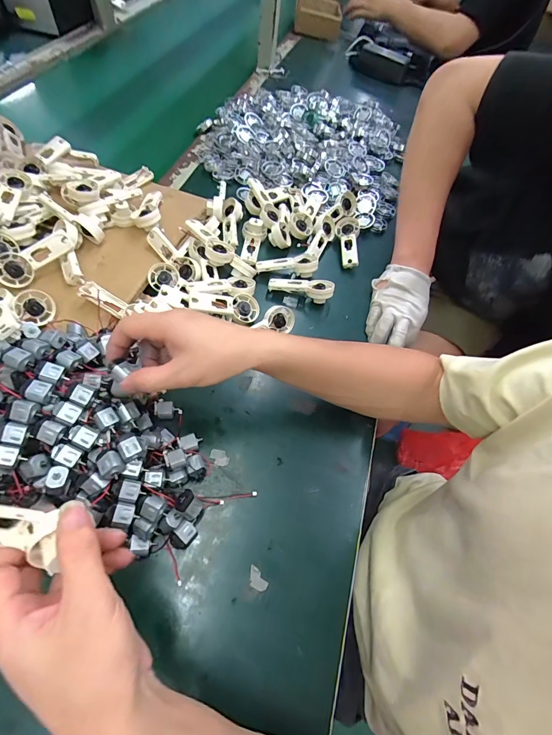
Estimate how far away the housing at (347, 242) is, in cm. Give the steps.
Endpoints: (347, 217), (347, 269)
True size: about 8.5 cm
Size in pixels = 269 - 217 = 52 px
Focal length: about 350 px
Depth = focal length * true size / size in pixels = 350 * 8.5 / 52 = 57.2 cm
